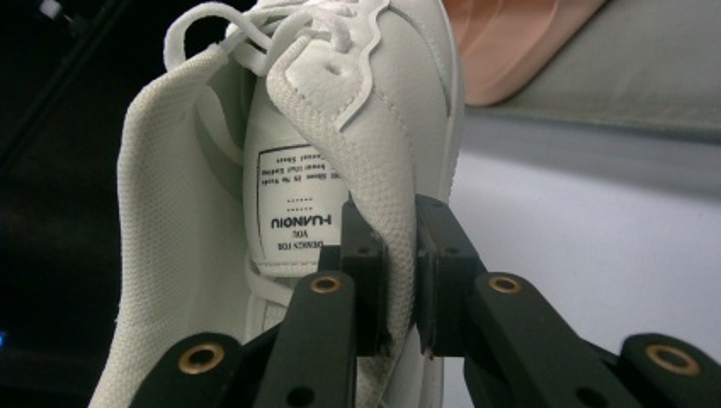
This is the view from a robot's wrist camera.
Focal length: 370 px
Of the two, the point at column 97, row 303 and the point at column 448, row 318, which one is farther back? The point at column 97, row 303 is more distant.
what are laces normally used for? tying a shoe snugly on the foot
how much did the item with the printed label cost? can't tell from the photo
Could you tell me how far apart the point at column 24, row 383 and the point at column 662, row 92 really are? Estimated: 1.620 meters.
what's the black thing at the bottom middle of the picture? a robot gripper
